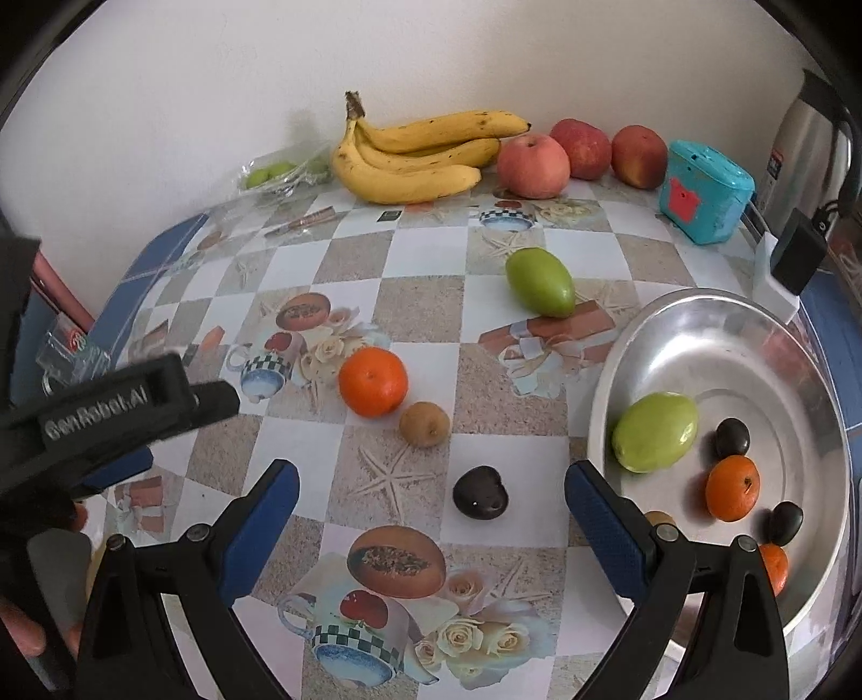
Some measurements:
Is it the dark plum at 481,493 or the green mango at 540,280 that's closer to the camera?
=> dark plum
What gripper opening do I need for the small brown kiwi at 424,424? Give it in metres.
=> 0.028
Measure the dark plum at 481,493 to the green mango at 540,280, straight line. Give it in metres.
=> 0.132
